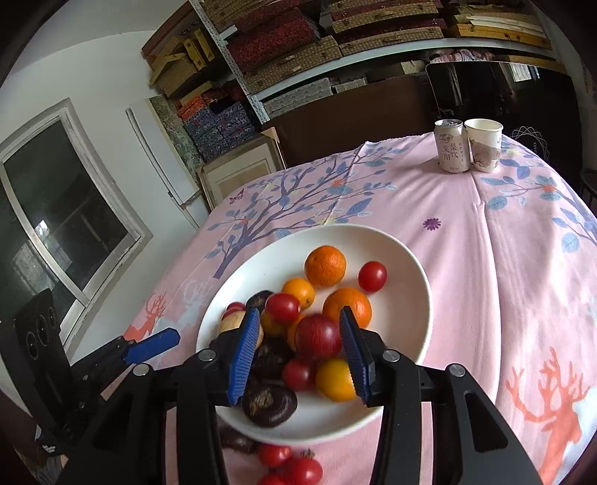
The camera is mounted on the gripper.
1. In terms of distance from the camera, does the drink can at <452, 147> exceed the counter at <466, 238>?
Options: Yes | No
Yes
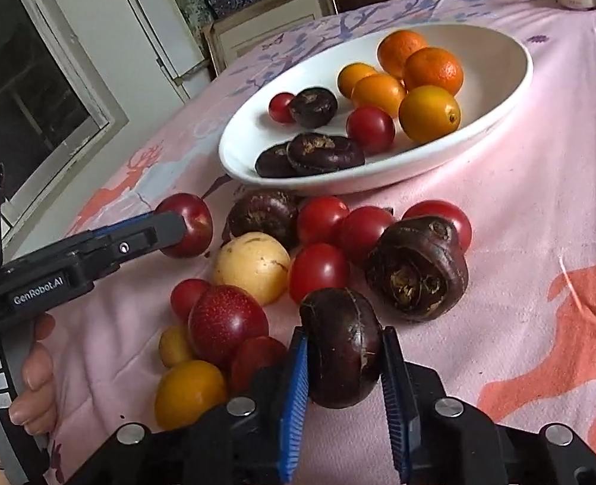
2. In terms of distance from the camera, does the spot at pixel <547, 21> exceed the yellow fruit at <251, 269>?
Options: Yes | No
Yes
